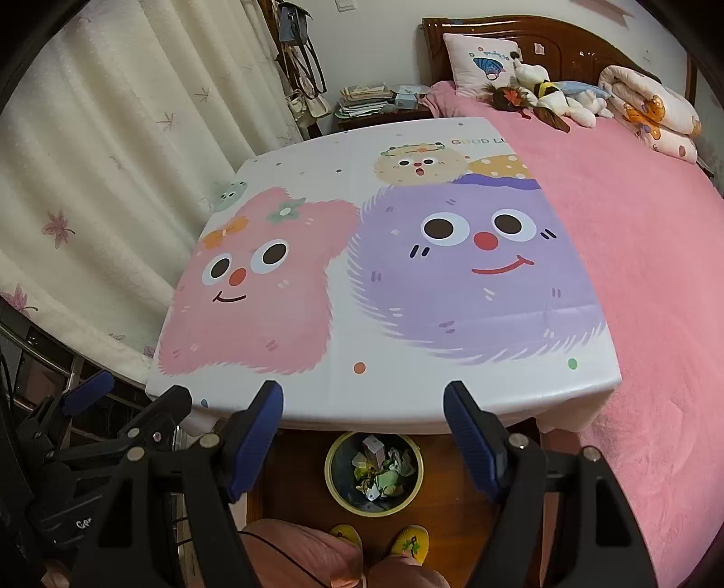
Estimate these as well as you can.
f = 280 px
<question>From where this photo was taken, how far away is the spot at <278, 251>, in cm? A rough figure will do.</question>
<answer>about 40 cm</answer>
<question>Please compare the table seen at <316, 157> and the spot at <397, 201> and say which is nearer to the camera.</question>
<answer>the spot at <397, 201></answer>
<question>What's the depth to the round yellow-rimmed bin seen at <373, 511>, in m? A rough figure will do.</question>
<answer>about 0.55 m</answer>
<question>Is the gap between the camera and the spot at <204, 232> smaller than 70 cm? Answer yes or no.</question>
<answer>yes</answer>
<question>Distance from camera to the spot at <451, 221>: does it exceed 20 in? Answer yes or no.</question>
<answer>no</answer>
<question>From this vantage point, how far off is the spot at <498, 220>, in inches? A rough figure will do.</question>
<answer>about 13 in</answer>
